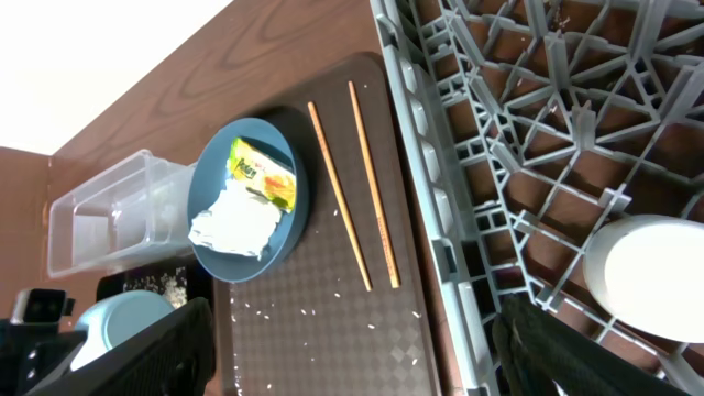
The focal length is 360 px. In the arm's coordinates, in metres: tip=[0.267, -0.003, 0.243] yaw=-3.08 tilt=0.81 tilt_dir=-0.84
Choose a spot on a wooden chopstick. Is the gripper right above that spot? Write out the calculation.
Wooden chopstick: pixel (353, 91)
Where the gripper would land: (510, 281)
Offset right in the image ≈ -0.155 m
Offset up in the image ≈ 0.209 m
Image right, in the arm's axes = (cos(yaw), sin(yaw)) = (cos(-3.08), sin(-3.08)) = (-0.998, -0.062)
Image up, in the arm's axes = (-sin(yaw), cos(yaw)) = (0.062, -0.998)
Move = offset right × image right + offset up × image up = -0.155 × (-0.998, -0.062) + 0.209 × (0.062, -0.998) = (0.168, -0.199) m
Goal = tip + move = (0.267, -0.003) + (0.168, -0.199) = (0.435, -0.202) m
Distance to move = √(0.168² + (-0.199)²) = 0.260 m
Lined up (within 0.02 m)? 0.260 ≥ 0.02, so no
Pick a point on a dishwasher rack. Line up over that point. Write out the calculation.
Dishwasher rack: pixel (558, 97)
Where the gripper would land: (510, 281)
Offset right in the image ≈ 0.047 m
Offset up in the image ≈ 0.145 m
Image right, in the arm's axes = (cos(yaw), sin(yaw)) = (cos(-3.08), sin(-3.08)) = (-0.998, -0.062)
Image up, in the arm's axes = (-sin(yaw), cos(yaw)) = (0.062, -0.998)
Move = offset right × image right + offset up × image up = 0.047 × (-0.998, -0.062) + 0.145 × (0.062, -0.998) = (-0.038, -0.148) m
Goal = tip + move = (0.267, -0.003) + (-0.038, -0.148) = (0.229, -0.151) m
Distance to move = √((-0.038)² + (-0.148)²) = 0.153 m
Lined up already (within 0.02 m)? 0.153 ≥ 0.02, so no
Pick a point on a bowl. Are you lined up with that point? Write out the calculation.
Bowl: pixel (233, 268)
Where the gripper would land: (510, 281)
Offset right in the image ≈ -0.317 m
Offset up in the image ≈ 0.004 m
Image right, in the arm's axes = (cos(yaw), sin(yaw)) = (cos(-3.08), sin(-3.08)) = (-0.998, -0.062)
Image up, in the arm's axes = (-sin(yaw), cos(yaw)) = (0.062, -0.998)
Move = offset right × image right + offset up × image up = -0.317 × (-0.998, -0.062) + 0.004 × (0.062, -0.998) = (0.317, 0.016) m
Goal = tip + move = (0.267, -0.003) + (0.317, 0.016) = (0.584, 0.013) m
Distance to move = √(0.317² + 0.016²) = 0.317 m
Lined up (within 0.02 m)? 0.317 ≥ 0.02, so no
